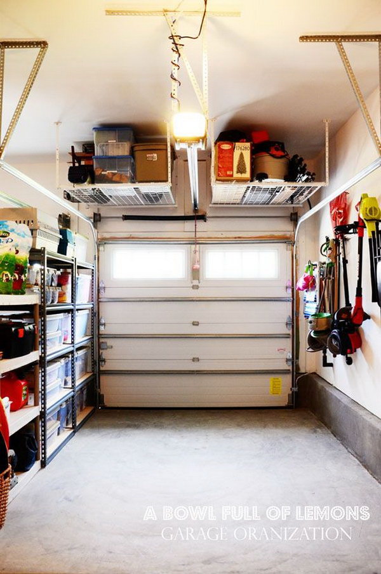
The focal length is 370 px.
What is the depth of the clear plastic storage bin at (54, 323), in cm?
379.9
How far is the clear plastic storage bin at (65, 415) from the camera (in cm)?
401.2
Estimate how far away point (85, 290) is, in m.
4.613
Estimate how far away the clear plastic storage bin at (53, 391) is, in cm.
366.2
